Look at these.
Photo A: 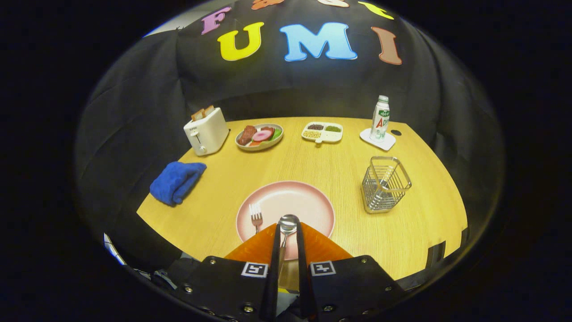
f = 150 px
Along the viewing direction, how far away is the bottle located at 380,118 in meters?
0.420 m
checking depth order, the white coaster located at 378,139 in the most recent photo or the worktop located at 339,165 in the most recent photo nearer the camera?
the worktop
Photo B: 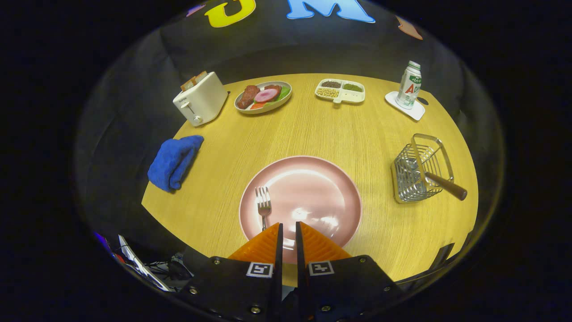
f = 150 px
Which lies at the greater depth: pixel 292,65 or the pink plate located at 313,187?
pixel 292,65
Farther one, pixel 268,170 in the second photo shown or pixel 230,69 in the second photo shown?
pixel 230,69 in the second photo shown
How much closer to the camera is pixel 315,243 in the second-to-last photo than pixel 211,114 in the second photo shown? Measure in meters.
0.320 m
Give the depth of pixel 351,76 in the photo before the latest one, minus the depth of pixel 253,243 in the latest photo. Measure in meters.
0.451 m
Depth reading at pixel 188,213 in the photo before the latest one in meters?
0.321 m
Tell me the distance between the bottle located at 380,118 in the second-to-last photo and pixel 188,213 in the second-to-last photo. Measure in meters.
0.704 m
